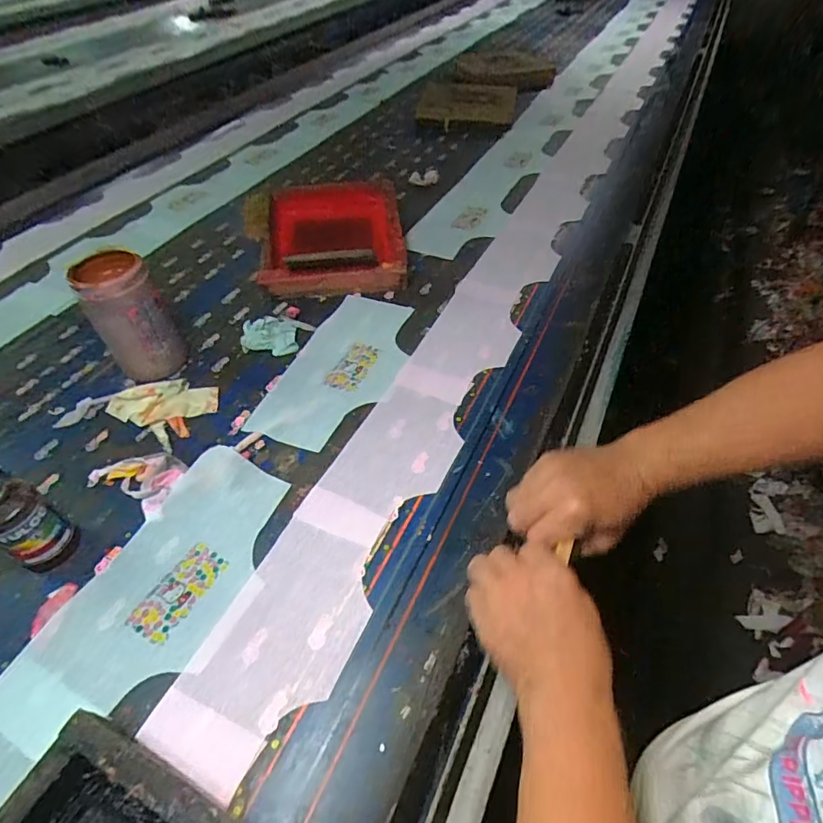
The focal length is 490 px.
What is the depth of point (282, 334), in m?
0.762
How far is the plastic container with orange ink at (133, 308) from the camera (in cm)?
68.6
